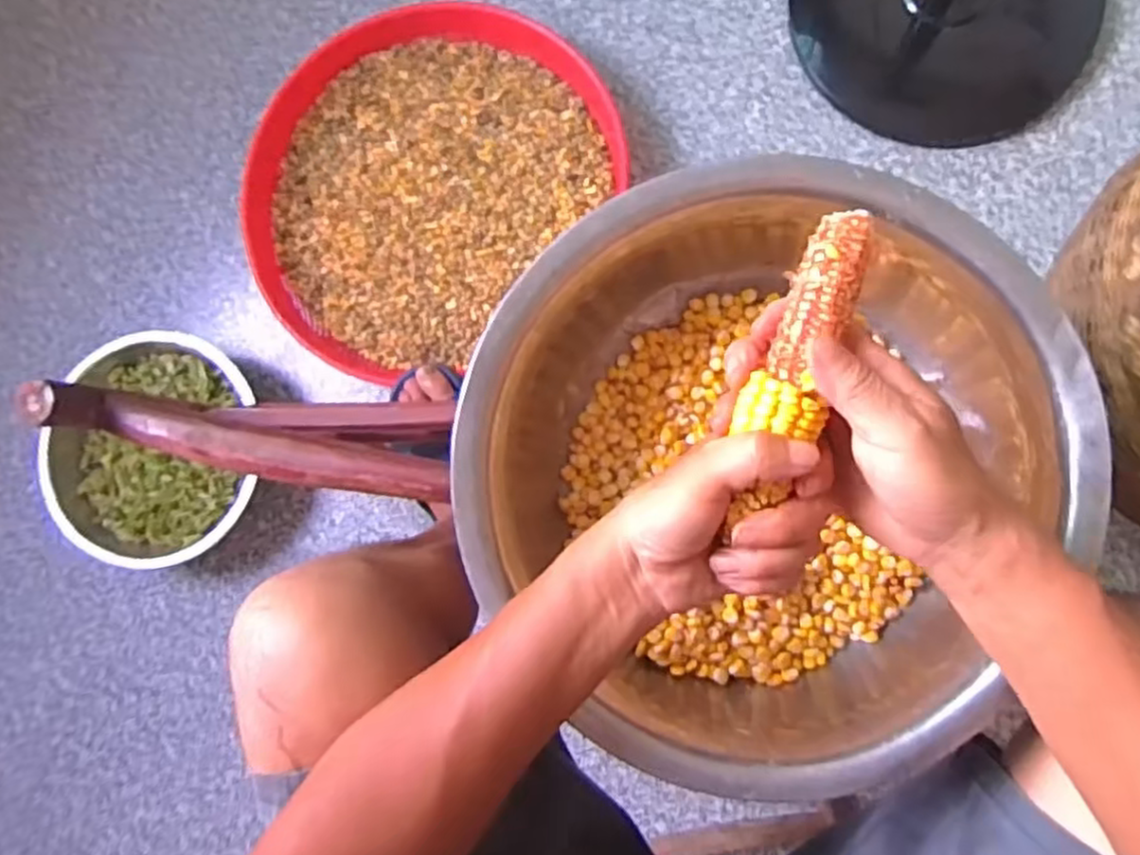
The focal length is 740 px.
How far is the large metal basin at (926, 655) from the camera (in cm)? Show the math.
Edges: (453, 477), (1109, 477)
Real size ~ 39.8 cm
Size in pixels = 1109 - 453 = 656 px
Depth = focal length * real size / size in pixels = 740 * 39.8 / 656 = 44.9 cm
